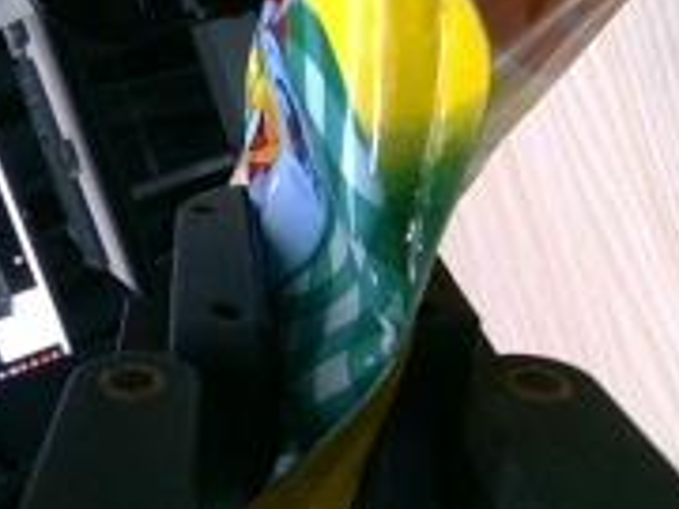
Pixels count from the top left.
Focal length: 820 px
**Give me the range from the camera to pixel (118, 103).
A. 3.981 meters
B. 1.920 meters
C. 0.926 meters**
B

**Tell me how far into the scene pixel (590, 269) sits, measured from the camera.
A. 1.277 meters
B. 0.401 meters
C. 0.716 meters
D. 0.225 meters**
B

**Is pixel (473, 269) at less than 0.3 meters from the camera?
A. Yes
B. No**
B

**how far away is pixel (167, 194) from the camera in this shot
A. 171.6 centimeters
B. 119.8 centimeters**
A

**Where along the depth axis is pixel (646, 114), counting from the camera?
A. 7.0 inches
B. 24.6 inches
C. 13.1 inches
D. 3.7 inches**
C

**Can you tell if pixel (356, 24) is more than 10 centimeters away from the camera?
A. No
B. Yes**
A

